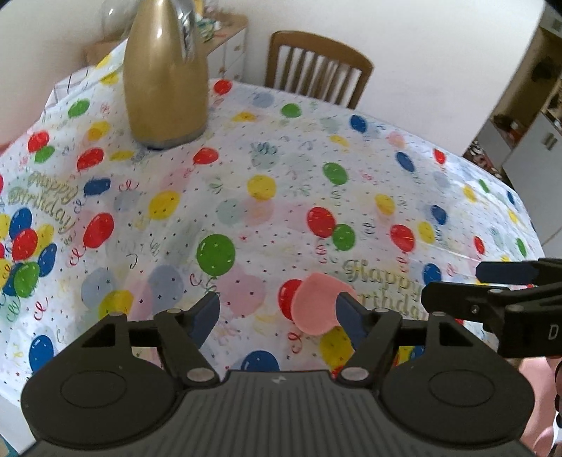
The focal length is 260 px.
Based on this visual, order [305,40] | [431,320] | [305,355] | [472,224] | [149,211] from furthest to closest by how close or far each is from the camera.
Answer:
[305,40]
[472,224]
[149,211]
[305,355]
[431,320]

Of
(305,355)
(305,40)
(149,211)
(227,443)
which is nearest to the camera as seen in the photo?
(227,443)

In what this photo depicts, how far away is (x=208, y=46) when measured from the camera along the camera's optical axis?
628 mm

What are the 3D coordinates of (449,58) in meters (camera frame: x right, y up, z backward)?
(0.785, 0.802, -0.807)

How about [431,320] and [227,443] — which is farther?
[431,320]

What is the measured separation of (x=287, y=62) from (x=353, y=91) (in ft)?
1.090

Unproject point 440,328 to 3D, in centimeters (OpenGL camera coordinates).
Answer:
(6.1, -3.5, -8.0)

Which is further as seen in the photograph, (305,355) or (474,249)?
(474,249)

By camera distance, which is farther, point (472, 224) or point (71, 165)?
point (472, 224)

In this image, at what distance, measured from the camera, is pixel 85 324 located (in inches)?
8.21

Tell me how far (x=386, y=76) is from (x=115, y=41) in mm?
1094

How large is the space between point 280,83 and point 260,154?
2.992 feet

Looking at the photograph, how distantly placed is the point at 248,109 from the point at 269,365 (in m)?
0.439

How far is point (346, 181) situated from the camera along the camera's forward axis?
40.2cm

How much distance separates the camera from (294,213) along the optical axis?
0.349 meters

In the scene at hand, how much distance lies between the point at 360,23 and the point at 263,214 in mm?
1045

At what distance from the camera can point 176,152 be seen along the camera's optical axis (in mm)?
365

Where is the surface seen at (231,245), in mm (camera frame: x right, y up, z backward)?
(-55, -14, -308)

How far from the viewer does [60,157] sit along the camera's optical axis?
0.300m

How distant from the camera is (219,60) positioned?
712 millimetres

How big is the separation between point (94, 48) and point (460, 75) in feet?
4.758

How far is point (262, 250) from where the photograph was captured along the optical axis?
1.020 ft

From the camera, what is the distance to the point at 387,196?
0.402 meters
